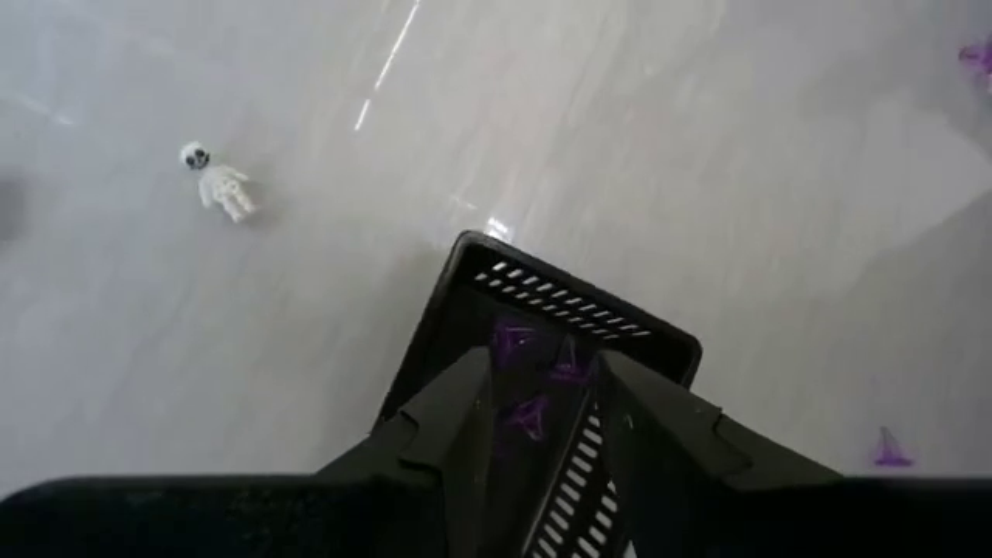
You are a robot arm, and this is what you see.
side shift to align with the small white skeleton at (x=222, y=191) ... 12.2 centimeters to the left
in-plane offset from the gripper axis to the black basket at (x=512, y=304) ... 0.5 centimeters to the left; 3.4 centimeters down
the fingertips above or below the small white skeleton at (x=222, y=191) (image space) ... below
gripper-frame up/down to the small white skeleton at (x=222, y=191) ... 2.2 centimeters up
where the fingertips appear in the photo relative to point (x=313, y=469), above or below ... above
